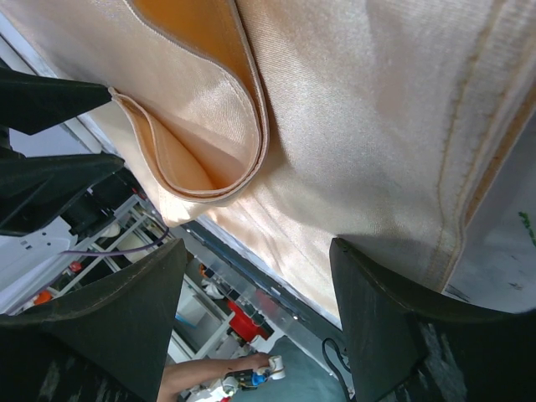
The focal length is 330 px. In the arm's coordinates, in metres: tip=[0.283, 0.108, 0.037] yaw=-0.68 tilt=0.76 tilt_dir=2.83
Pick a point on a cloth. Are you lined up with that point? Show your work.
Cloth: at (389, 100)
Going straight down, the gripper lands at: (288, 212)
Offset right in the image ≈ 0.022 m
Offset up in the image ≈ 0.090 m
Image right, in the arm's axes = (cos(yaw), sin(yaw)) = (cos(-0.68), sin(-0.68)) = (0.778, -0.629)
Image up, in the arm's axes = (-sin(yaw), cos(yaw)) = (0.629, 0.778)
Move = offset right * image right + offset up * image up = 0.022 * (0.778, -0.629) + 0.090 * (0.629, 0.778) = (0.074, 0.056) m
New position = tip + move = (0.283, 0.108) + (0.074, 0.056) = (0.357, 0.164) m
Distance to move = sqrt(0.074^2 + 0.056^2) = 0.093 m
Lined up (within 0.02 m)? 0.093 >= 0.02, so no
